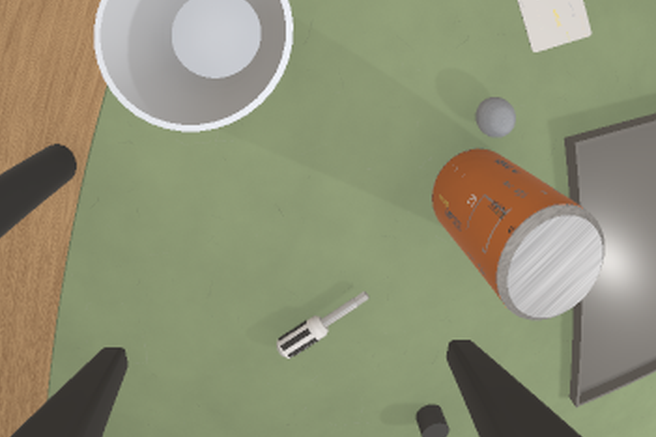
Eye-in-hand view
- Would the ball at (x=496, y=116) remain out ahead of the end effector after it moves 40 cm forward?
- No.
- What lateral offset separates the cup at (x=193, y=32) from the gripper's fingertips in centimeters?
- 5.5 cm to the left.
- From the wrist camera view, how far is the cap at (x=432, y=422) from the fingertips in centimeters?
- Approx. 32.0 cm.
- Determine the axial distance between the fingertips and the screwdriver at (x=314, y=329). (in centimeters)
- Approx. 19.9 cm.
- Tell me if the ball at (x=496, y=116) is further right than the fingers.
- Yes.
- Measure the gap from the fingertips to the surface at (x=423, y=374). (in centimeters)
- Approx. 30.8 cm.
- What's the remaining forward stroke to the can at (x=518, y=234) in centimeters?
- Approx. 9.6 cm.
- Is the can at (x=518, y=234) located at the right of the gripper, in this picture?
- Yes.
